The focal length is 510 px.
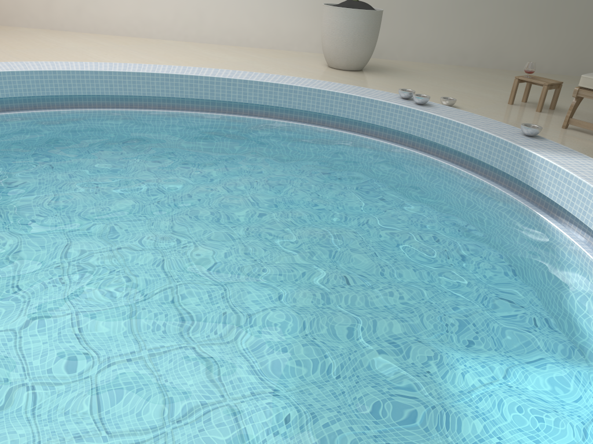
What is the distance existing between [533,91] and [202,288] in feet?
15.8

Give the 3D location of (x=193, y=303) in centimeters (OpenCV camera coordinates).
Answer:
(-41, 33, 207)

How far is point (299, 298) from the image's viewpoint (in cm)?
216

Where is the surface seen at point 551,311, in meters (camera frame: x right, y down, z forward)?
(1.11, 0.39, 2.24)

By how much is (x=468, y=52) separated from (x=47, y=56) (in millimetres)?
4981

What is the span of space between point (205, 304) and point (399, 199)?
1.59 metres

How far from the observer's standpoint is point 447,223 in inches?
116

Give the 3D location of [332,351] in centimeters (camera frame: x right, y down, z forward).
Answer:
(13, 47, 188)

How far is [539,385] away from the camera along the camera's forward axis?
181 centimetres

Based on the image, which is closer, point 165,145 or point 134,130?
point 165,145

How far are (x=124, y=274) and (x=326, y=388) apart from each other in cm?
103

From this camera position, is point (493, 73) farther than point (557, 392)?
Yes

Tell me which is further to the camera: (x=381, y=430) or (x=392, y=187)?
(x=392, y=187)

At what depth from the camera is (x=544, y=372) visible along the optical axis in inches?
74.0

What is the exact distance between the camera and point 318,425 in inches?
61.8

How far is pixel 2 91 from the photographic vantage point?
157 inches

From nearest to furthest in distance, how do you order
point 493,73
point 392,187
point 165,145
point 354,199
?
point 354,199 → point 392,187 → point 165,145 → point 493,73

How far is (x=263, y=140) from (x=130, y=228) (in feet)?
5.57

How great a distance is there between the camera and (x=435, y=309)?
7.15 ft

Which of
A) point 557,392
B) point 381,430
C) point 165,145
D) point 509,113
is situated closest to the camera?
point 381,430

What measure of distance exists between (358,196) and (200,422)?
1947mm

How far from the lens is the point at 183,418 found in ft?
5.09

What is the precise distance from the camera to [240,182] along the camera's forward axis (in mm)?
3233
